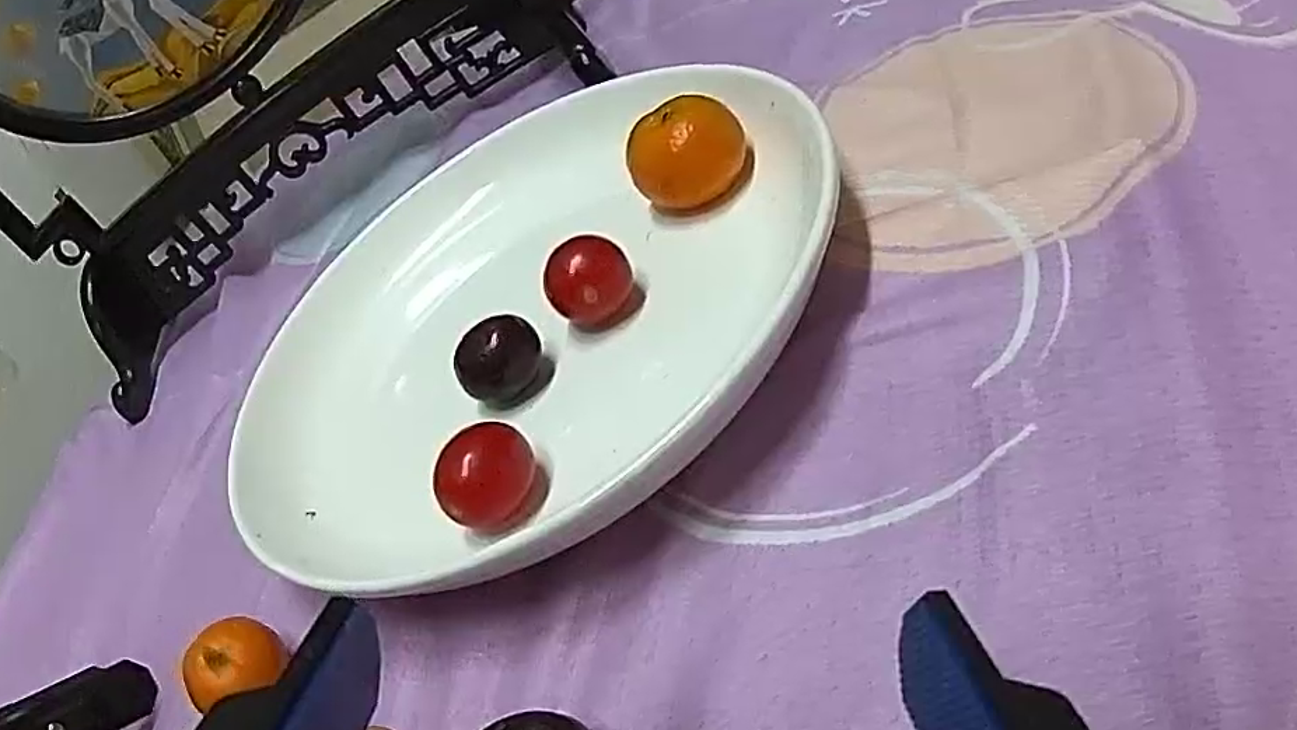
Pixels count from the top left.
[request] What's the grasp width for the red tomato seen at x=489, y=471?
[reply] 2.9 cm
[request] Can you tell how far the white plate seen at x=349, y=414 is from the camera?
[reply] 34.9 cm
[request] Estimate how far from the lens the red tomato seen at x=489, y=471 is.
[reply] 24.5 cm
